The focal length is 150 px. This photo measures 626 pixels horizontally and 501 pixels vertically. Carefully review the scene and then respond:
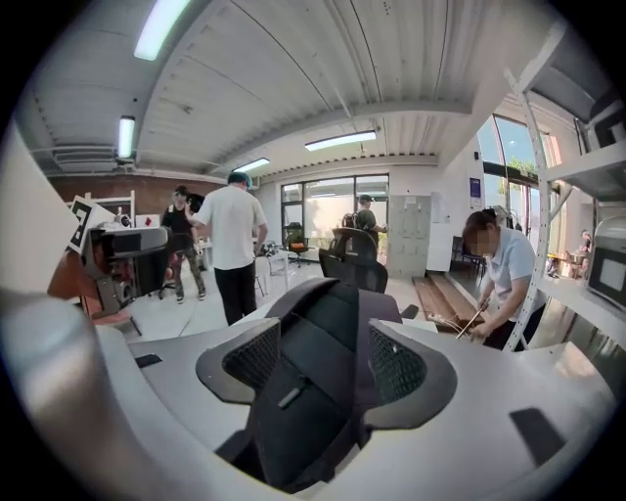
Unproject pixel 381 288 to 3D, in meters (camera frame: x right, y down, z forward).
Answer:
(0.285, 0.174, 0.631)

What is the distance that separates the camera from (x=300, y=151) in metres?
3.188

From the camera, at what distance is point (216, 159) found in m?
3.057

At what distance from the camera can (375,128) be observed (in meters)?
2.143

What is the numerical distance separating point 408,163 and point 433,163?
0.632 m

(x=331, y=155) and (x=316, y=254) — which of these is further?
(x=316, y=254)

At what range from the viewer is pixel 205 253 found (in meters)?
3.480

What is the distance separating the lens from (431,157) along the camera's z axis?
105.75 inches

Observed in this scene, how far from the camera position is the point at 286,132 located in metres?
2.143

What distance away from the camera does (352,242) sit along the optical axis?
735mm

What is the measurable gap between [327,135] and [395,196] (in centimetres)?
193.8

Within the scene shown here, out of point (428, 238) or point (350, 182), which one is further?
point (350, 182)

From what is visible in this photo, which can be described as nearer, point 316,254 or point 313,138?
point 313,138

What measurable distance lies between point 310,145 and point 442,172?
313.7cm

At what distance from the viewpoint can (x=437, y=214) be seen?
8.745 feet

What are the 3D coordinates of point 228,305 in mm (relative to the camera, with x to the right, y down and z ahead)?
(-766, 471, 1088)

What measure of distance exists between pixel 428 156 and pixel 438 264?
259.3 centimetres
